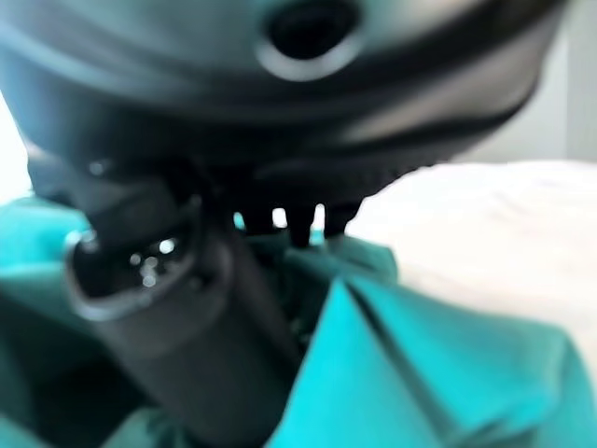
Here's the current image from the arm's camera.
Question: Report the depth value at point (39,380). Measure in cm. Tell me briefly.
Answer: The depth is 8.2 centimeters.

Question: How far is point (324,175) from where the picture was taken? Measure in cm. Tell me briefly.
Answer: That's 6.7 centimeters.

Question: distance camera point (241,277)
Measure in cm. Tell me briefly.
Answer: 6.4 centimeters, roughly.

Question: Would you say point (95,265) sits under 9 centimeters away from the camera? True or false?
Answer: true

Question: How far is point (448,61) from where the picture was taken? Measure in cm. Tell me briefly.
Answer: Looks like 4.7 centimeters.

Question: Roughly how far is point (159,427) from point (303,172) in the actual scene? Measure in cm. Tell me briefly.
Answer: ~7.0 centimeters

